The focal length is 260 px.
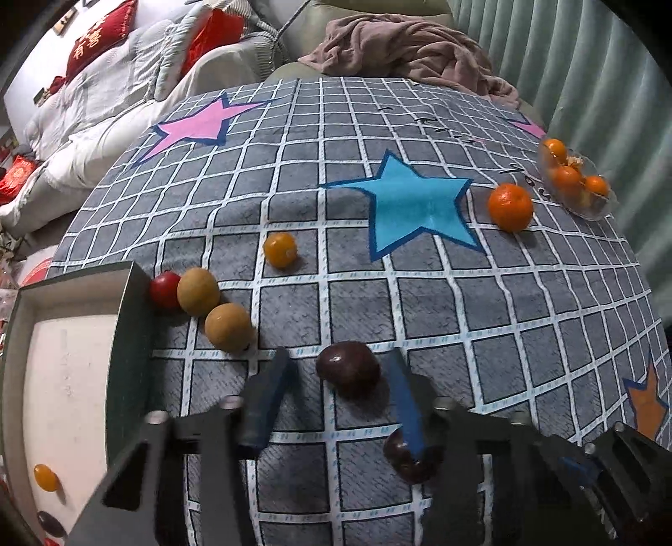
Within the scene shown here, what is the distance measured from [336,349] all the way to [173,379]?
0.10 meters

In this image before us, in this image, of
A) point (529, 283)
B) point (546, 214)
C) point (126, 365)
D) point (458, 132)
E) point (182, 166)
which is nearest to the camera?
point (126, 365)

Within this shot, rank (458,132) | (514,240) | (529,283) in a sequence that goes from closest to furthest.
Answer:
1. (529,283)
2. (514,240)
3. (458,132)

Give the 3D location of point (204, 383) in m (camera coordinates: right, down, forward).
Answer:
(-0.071, 0.051, 0.118)

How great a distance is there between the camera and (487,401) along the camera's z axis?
4.48 inches

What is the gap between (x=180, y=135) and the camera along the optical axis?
10.59 inches

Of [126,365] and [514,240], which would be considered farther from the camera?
[514,240]

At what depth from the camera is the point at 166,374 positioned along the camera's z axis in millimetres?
118

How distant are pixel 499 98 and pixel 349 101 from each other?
0.69 m

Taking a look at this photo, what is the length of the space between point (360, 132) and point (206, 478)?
0.30 m

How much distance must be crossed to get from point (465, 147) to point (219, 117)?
13.18 inches

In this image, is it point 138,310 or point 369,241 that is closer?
point 138,310

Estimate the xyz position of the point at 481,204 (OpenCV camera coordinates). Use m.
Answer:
(0.119, -0.069, 0.185)

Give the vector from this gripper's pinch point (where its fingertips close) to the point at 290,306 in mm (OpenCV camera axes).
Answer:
(-26, -24, 11)

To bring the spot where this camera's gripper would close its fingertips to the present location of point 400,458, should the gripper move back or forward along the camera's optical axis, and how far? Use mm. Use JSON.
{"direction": "back", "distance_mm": 42}

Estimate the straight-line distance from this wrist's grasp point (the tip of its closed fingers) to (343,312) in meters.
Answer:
0.02

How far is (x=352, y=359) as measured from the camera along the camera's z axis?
0.11 meters

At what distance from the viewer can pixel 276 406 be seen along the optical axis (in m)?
0.09

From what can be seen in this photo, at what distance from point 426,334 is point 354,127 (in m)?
0.24

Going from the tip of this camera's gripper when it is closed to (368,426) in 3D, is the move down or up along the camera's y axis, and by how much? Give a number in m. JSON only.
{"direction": "down", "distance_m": 0.031}

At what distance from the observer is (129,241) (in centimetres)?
16.9

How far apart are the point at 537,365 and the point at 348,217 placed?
0.16m

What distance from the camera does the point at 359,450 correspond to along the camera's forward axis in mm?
104

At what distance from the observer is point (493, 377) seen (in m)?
0.12

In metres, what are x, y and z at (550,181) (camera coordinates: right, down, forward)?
(0.242, -0.121, 0.204)

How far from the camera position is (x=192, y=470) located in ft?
0.30
